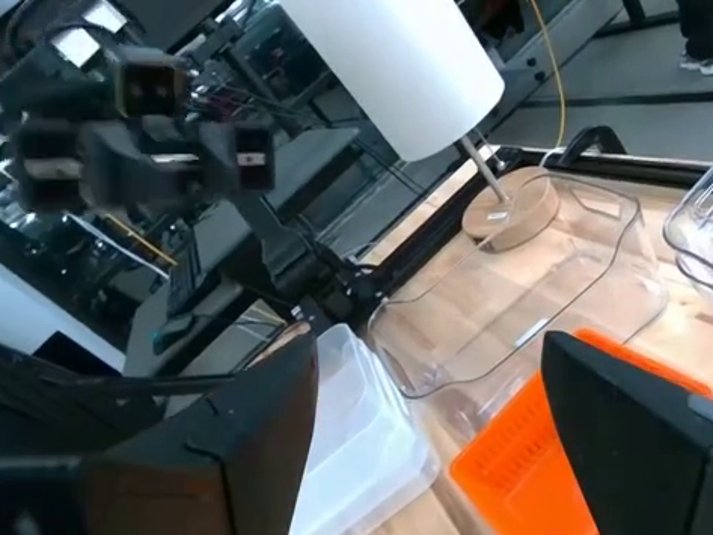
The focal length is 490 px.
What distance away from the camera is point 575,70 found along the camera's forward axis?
3.103m

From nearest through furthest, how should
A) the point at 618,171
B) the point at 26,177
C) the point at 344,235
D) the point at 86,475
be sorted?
the point at 86,475
the point at 26,177
the point at 618,171
the point at 344,235

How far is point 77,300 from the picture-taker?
3.442 metres

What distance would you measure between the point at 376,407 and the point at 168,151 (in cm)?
26.2

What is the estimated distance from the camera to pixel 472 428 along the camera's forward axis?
46.3 cm

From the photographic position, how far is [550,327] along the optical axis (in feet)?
1.598

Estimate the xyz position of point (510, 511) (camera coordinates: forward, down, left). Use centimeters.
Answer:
(36.0, 18.5, -11.7)

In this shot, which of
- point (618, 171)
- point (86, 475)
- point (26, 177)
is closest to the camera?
point (86, 475)

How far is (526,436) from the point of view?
1.218ft

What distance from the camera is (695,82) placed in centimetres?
216.1

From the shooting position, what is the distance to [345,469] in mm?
415

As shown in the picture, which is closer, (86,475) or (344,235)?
(86,475)

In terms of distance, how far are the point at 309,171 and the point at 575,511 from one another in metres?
0.925

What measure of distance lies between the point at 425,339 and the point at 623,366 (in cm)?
53.6

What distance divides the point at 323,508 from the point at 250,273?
727 mm

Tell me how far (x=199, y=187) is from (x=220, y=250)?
803 mm

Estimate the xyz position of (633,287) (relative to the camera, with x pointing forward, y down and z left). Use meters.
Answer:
(0.454, 0.019, -0.270)

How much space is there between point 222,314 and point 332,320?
42.0 centimetres

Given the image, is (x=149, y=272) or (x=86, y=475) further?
(x=149, y=272)

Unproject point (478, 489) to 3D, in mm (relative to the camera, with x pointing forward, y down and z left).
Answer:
(356, 165, -91)

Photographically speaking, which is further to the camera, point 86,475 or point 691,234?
point 691,234

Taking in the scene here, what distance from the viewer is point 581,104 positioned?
2.743 m

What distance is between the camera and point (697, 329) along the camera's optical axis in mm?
381
